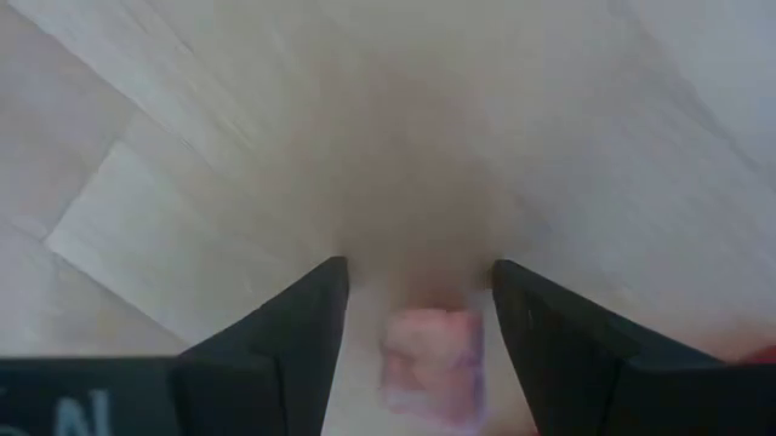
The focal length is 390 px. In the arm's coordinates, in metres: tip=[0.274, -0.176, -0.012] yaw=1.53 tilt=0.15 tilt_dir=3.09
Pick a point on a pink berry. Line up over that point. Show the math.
Pink berry: at (433, 362)
Where the gripper would land: (425, 285)
Offset right in the picture ≈ 0.001 m
Offset up in the picture ≈ -0.017 m
Picture right, in the arm's axes = (cos(yaw), sin(yaw)) = (cos(1.53), sin(1.53)) = (0.041, 0.999)
Picture up, in the arm's axes = (-sin(yaw), cos(yaw)) = (-0.999, 0.041)
Move = offset right × picture right + offset up × picture up = 0.001 × (0.041, 0.999) + (-0.017) × (-0.999, 0.041) = (0.017, 0.000) m
Goal = tip + move = (0.274, -0.176) + (0.017, 0.000) = (0.291, -0.176) m
Length of the move = √(0.017² + 0.000²) = 0.017 m
Lined up to begin with (within 0.02 m)? 0.017 < 0.02, so yes
